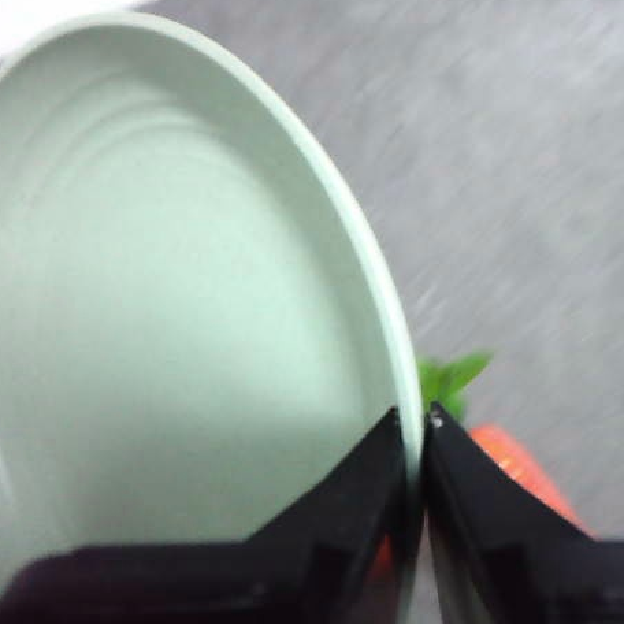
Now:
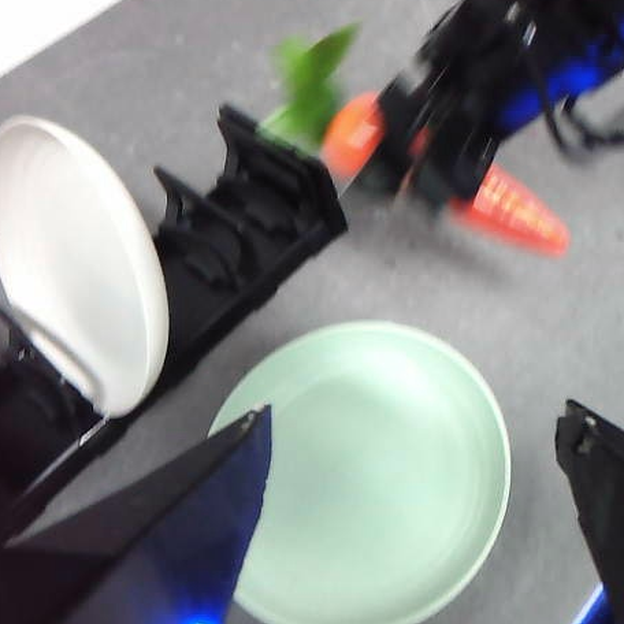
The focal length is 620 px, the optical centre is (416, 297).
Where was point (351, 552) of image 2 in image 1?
out of view
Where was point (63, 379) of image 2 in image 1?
out of view
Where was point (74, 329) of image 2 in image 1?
out of view
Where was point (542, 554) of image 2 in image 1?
out of view
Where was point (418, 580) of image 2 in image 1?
out of view
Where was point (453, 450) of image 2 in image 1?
out of view
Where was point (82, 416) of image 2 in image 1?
out of view
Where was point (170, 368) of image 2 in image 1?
out of view
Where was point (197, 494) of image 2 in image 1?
on the gripper
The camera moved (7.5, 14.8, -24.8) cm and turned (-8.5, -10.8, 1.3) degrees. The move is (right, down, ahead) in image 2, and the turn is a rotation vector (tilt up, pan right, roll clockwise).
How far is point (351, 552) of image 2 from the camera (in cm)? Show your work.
Same point in image 1: out of view, so can't triangulate
Depth by eye ≈ 38.5 cm
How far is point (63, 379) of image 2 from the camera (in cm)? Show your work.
Same point in image 1: out of view, so can't triangulate
Depth by eye ≈ 45.2 cm
